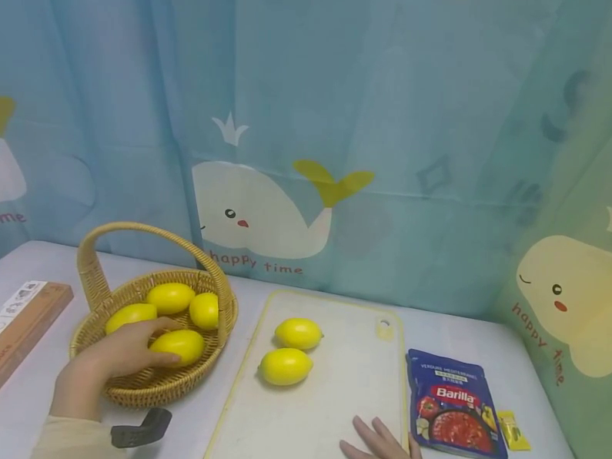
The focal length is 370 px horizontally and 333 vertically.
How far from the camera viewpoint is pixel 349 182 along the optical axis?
0.54 metres

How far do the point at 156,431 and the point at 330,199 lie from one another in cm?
39.4

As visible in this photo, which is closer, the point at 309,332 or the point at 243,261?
the point at 309,332

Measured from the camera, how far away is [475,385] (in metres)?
0.58

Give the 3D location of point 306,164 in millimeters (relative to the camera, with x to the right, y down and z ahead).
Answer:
(1, -103, 527)

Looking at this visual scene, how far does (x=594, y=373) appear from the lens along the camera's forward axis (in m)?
0.52

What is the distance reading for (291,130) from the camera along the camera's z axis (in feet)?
1.63

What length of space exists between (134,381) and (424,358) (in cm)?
45.0

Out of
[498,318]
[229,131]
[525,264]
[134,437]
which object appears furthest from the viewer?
[498,318]

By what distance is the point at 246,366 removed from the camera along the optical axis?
0.57 m

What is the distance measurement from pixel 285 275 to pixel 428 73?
0.47 meters

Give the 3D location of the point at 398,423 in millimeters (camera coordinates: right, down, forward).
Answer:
(134, 310, 517)

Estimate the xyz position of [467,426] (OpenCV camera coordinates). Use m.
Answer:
(0.233, 0.314, 0.510)

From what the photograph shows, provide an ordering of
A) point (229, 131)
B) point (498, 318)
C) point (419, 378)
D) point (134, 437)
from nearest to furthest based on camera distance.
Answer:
point (134, 437) < point (229, 131) < point (419, 378) < point (498, 318)

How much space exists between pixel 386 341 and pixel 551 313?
11.43 inches

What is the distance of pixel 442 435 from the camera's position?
1.628ft

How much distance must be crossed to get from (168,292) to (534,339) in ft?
2.23

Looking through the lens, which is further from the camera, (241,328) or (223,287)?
(241,328)

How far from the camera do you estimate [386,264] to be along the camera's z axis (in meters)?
0.66

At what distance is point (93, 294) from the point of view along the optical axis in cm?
53.7

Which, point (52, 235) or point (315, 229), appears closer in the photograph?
point (315, 229)

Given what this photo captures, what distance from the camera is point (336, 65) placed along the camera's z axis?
17.35 inches

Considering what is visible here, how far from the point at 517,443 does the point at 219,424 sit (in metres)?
0.43
